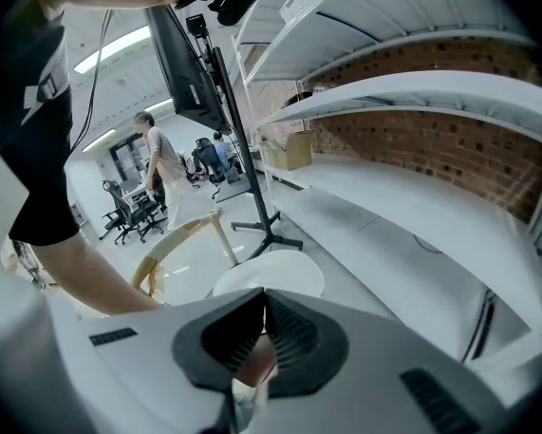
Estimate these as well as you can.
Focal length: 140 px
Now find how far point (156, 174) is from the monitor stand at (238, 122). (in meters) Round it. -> 2.5 meters
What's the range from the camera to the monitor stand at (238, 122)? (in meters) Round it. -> 0.7 meters
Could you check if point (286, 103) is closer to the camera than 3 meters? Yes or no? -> yes
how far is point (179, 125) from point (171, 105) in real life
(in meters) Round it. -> 0.7 meters
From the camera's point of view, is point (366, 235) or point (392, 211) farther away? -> point (366, 235)
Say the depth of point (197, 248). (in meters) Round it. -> 1.5 meters
